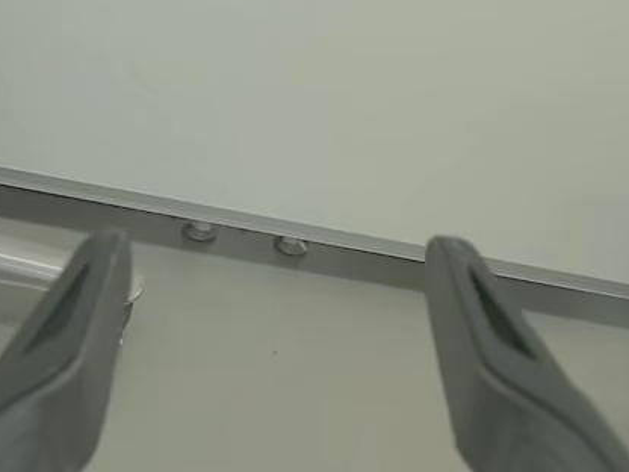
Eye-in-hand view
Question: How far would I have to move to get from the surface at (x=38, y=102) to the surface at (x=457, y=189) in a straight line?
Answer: Around 0.411 metres.

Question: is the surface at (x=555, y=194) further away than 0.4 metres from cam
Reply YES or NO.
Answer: YES.

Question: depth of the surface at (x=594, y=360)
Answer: Around 0.843 metres.

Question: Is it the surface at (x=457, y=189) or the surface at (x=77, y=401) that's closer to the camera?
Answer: The surface at (x=77, y=401).

